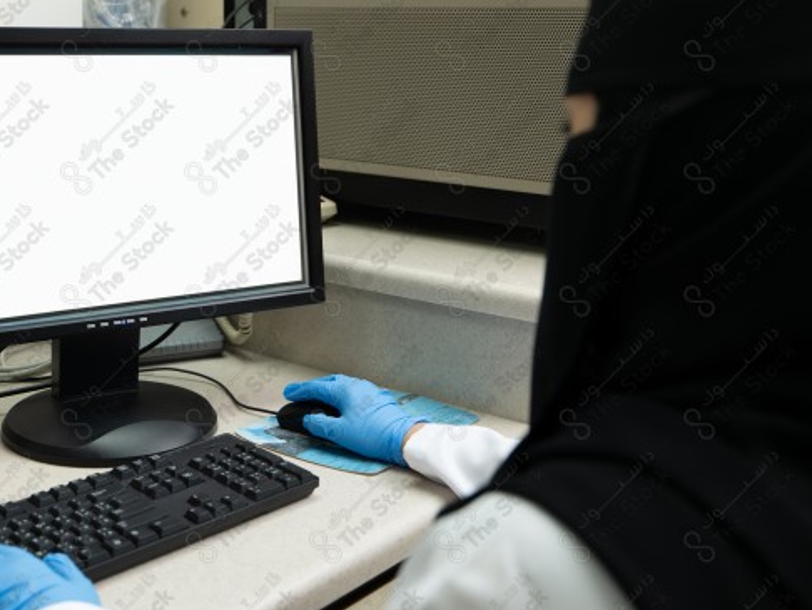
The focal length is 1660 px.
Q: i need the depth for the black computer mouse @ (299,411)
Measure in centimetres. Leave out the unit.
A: 158.1
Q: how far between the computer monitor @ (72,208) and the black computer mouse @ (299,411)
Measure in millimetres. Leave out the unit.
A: 291
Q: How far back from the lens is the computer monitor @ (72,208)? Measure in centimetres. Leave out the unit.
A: 149.2
